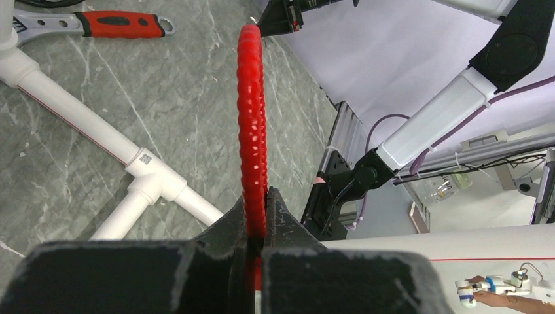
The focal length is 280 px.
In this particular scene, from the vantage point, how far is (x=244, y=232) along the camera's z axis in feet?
0.287

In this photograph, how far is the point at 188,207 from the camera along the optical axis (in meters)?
0.353

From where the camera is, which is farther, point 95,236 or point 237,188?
point 237,188

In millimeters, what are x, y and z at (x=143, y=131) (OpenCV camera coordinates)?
(-172, -35, 361)

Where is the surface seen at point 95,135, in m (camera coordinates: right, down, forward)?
(-0.193, -0.025, 0.298)

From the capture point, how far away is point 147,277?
32 millimetres

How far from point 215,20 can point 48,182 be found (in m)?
0.382

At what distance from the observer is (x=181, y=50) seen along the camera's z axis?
44.1cm

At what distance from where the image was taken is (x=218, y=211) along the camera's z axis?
0.376 metres

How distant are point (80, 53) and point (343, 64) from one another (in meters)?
0.568

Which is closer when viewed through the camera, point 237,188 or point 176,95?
point 176,95

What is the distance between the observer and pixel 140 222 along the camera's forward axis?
328mm

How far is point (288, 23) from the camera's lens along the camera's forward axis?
53.6 centimetres

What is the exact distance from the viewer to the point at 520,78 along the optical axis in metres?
0.363

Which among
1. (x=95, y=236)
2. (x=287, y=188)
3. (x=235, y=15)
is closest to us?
(x=95, y=236)

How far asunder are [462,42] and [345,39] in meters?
0.247

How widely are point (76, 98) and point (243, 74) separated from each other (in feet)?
1.059
